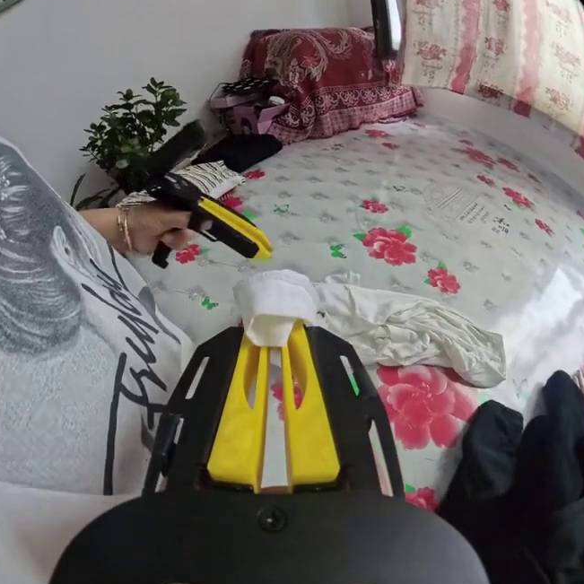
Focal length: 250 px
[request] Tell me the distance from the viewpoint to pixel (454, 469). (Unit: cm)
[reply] 31.5 centimeters
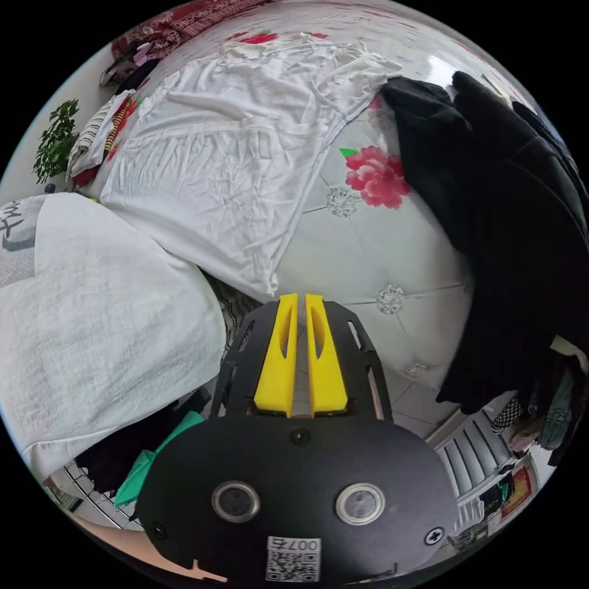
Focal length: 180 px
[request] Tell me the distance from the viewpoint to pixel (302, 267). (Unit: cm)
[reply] 20.1 centimeters
